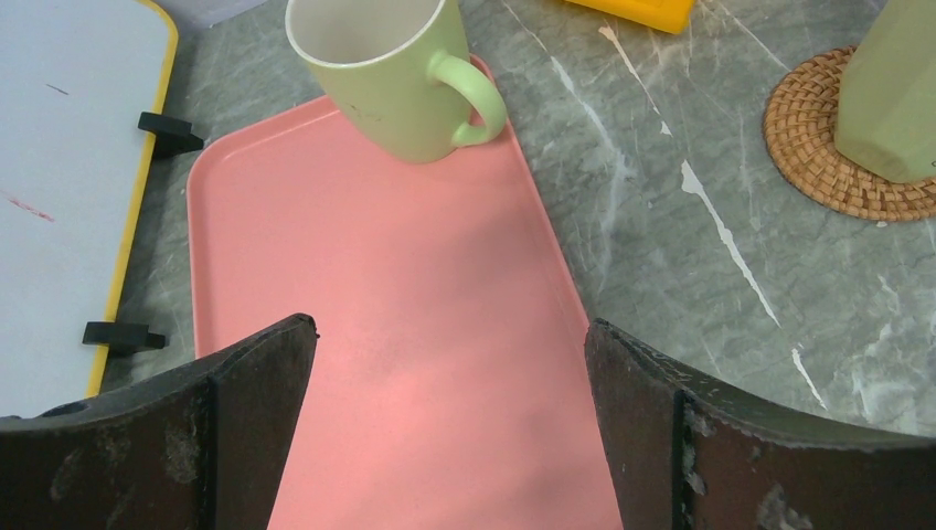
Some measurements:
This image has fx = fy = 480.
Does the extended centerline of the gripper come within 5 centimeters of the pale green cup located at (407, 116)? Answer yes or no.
Yes

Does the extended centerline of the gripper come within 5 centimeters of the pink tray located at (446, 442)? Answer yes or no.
No

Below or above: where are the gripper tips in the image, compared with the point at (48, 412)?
Above

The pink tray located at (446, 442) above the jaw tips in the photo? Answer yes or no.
No

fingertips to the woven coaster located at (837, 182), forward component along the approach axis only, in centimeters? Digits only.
10.9

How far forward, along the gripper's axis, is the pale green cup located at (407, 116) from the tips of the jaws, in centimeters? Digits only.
13.3

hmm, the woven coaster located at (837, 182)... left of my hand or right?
right

